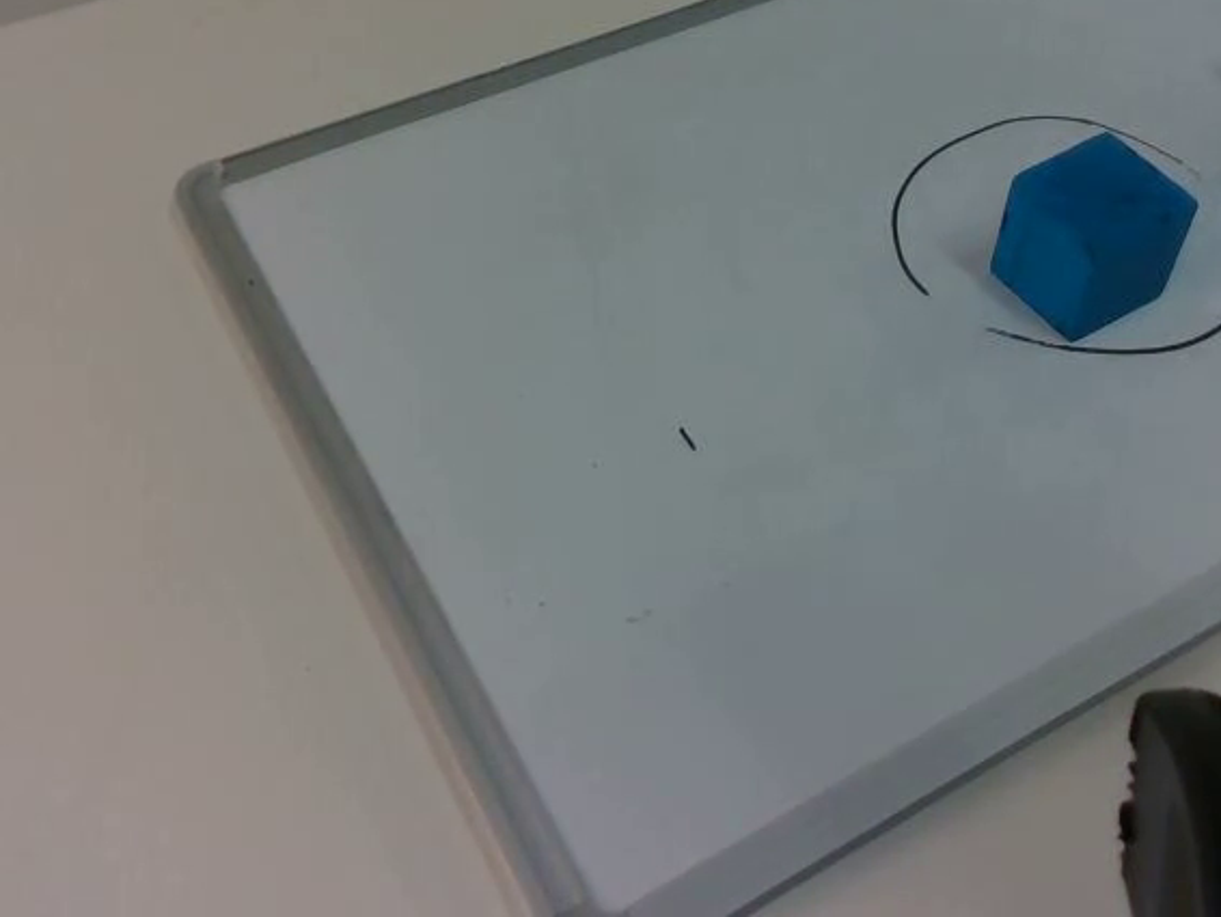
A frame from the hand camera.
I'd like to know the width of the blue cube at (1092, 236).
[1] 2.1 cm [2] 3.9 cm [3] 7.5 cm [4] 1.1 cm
3

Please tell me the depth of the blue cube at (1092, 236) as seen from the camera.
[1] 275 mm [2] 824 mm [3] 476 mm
3

